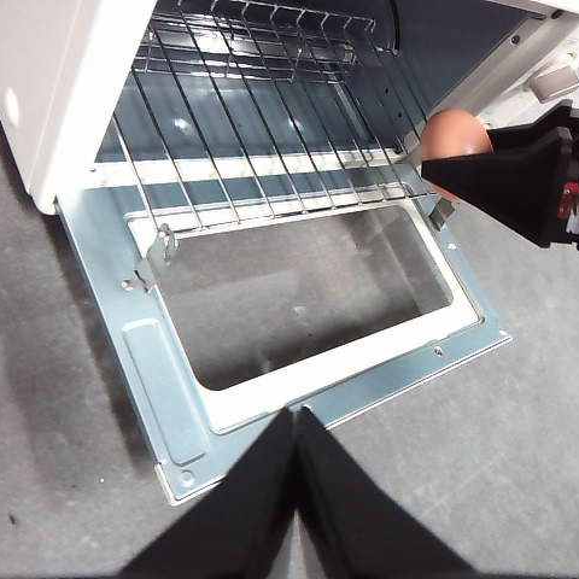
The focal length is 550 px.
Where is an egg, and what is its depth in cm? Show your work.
Location: (455, 132)
Edge pixels: (421, 136), (484, 128)
Apparent size = √((484 − 421)² + (136 − 128)²) = 64 px
Physical size ≈ 3.8 cm
Distance = focal length × physical size / apparent size = 550 × 3.8 / 64 = 32.7 cm
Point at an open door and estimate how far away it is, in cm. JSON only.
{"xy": [144, 363], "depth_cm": 26.1}
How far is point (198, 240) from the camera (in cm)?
36.3
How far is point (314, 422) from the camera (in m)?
0.11
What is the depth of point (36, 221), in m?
0.31
